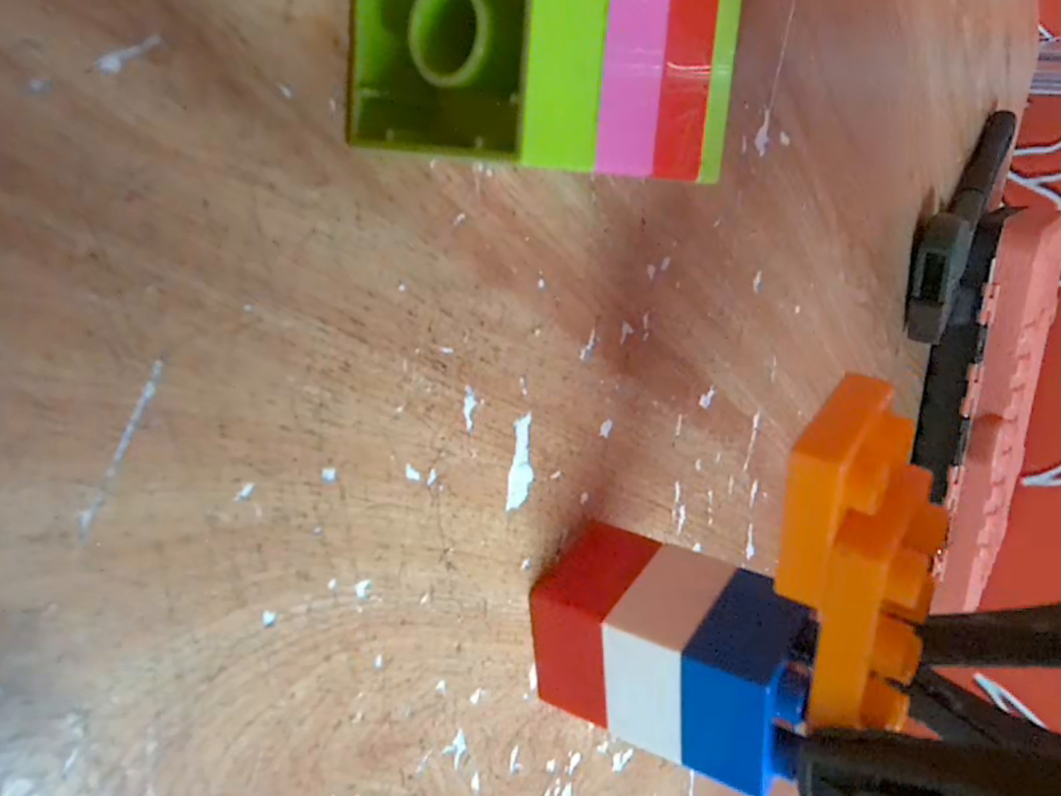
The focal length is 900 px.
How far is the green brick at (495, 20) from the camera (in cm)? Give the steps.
True size ~ 3.6 cm
Edge pixels: (355, 8), (605, 31)
Size in the image = sqrt((605 - 355)**2 + (31 - 8)**2) = 251 px
Distance from the camera = focal length * true size / size in the image = 900 * 3.6 / 251 = 12.9 cm
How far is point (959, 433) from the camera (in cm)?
60.6
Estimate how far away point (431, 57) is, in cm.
12.4
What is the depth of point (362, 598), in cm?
15.7
